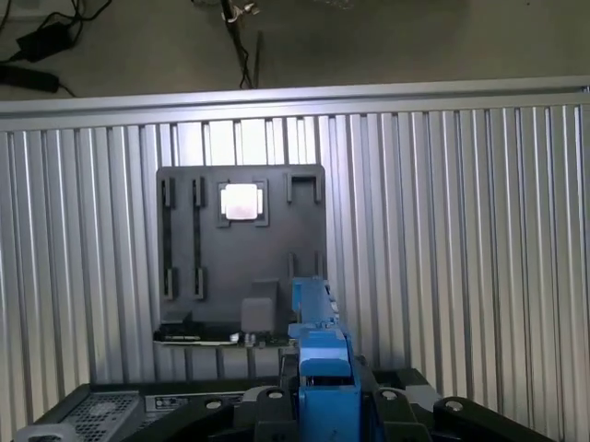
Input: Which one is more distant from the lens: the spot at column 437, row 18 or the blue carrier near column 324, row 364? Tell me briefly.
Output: The farther one is the spot at column 437, row 18.
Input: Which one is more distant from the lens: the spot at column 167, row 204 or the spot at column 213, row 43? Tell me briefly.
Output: The farther one is the spot at column 213, row 43.
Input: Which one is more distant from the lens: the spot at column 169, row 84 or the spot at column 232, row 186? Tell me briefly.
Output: The farther one is the spot at column 169, row 84.
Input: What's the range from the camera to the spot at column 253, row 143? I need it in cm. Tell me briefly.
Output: About 45.1 cm from the camera.
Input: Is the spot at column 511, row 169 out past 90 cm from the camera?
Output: No
